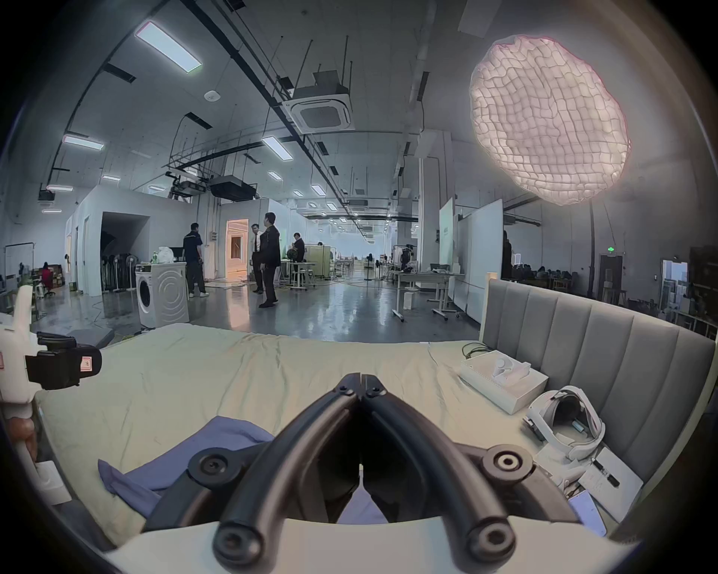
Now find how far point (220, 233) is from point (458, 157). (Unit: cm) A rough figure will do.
877 centimetres.
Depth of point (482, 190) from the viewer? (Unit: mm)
6026 millimetres.
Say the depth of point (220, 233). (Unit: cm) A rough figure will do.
672 centimetres.
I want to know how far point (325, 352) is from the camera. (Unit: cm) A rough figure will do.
94 centimetres.
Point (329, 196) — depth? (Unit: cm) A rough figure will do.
744 centimetres.
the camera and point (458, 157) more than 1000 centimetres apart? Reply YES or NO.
NO.
